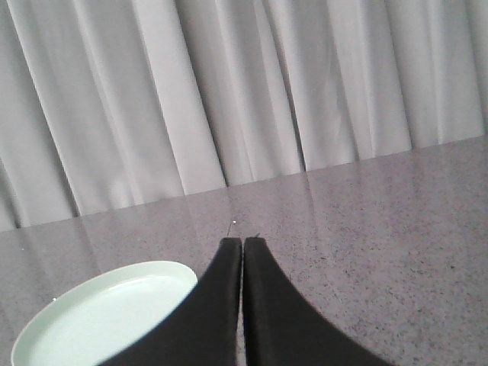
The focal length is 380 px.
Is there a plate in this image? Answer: yes
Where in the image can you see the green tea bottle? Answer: green tea bottle not visible
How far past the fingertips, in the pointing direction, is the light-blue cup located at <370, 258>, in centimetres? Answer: light-blue cup not visible
